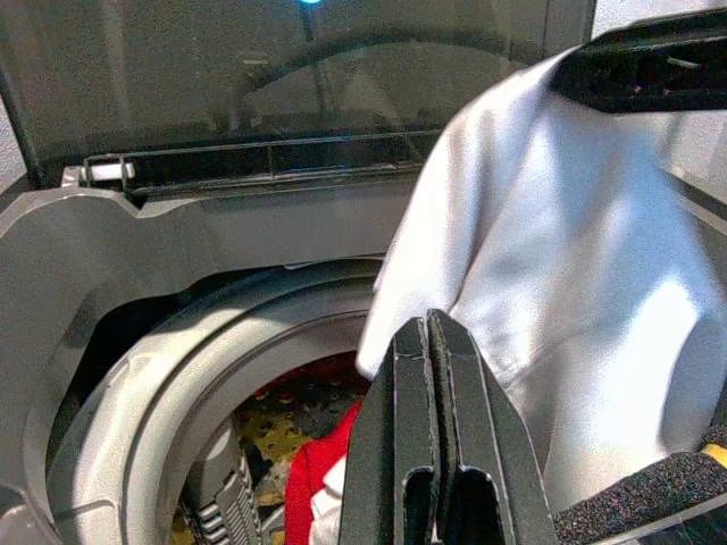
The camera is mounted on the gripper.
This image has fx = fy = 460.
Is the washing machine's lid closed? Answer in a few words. No, it's open.
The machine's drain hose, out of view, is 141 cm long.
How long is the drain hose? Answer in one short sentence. The drain hose is 141 cm long.
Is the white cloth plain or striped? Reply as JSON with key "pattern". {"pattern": "plain"}
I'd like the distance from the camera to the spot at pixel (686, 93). 14.4 centimeters
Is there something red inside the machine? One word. Yes
